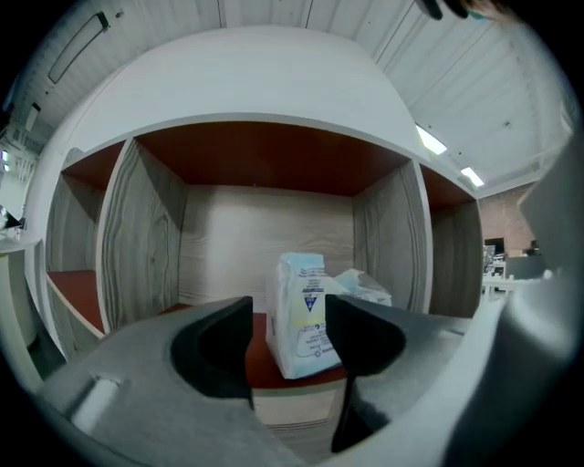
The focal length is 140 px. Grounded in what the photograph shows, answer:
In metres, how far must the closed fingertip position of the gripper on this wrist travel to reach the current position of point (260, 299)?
0.115

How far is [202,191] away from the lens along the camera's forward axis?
0.657ft

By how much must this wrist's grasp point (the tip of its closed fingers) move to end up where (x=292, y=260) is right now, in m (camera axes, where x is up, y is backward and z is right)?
(0.030, -0.002, -0.008)

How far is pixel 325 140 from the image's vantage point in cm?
11.0

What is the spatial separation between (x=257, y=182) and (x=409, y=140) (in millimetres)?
468

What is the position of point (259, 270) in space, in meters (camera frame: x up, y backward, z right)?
(-0.058, -0.201, -0.050)

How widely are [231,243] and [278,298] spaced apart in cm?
13.8

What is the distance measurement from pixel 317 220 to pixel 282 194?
2.78 inches

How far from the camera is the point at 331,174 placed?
0.170 meters

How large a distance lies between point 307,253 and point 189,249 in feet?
0.620

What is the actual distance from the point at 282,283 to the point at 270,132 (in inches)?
4.97

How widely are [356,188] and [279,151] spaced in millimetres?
134

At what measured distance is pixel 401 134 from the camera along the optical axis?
0.295m

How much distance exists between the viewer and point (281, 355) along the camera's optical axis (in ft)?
0.258

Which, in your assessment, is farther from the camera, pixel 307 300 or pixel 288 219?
pixel 288 219

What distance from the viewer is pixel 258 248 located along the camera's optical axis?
0.205m

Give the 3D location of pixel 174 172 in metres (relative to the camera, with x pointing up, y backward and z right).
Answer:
(0.086, -0.154, -0.171)

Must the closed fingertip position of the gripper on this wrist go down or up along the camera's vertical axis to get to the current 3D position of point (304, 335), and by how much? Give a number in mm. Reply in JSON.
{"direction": "down", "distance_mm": 25}

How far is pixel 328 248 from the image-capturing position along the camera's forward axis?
0.221m

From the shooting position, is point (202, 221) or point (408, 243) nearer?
point (408, 243)

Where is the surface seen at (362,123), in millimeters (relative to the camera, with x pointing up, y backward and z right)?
(273, -270, 175)

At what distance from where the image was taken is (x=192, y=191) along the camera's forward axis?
0.197m

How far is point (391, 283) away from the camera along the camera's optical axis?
0.139 m

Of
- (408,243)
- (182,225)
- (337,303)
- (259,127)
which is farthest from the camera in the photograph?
(182,225)

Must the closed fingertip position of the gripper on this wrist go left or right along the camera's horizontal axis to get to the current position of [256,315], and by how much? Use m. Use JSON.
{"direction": "left", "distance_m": 0.062}

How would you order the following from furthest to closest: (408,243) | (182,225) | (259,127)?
(182,225) > (408,243) > (259,127)

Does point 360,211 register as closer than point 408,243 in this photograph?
No
